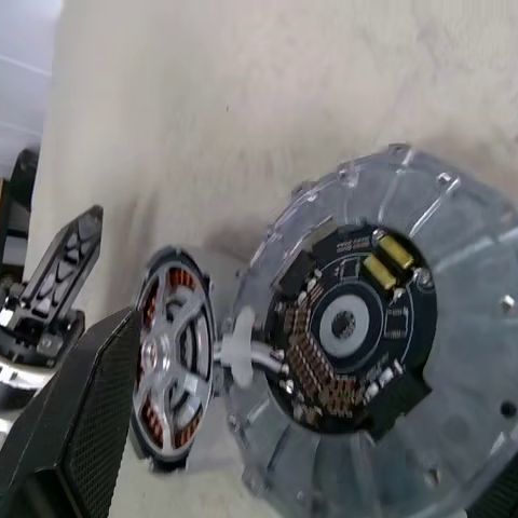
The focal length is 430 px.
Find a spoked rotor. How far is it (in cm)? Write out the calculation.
Position in the image: (171, 367)
Edges: (168, 468), (180, 249)
Apparent size = sqrt((180 - 168)^2 + (468 - 249)^2) = 219 px
Real size: about 7.7 cm
Distance = focal length * real size / apparent size = 430 * 7.7 / 219 = 15.1 cm
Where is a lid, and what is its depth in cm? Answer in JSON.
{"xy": [487, 351], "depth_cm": 7.3}
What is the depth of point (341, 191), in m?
0.111
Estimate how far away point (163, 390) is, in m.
0.151
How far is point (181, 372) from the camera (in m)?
0.146
